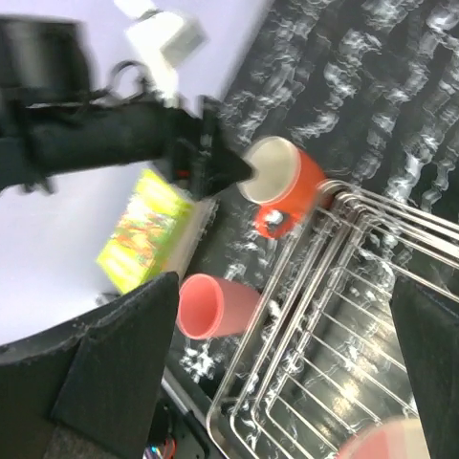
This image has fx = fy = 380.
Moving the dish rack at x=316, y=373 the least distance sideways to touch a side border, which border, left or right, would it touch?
Right.
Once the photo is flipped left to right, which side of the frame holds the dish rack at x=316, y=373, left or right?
Left.
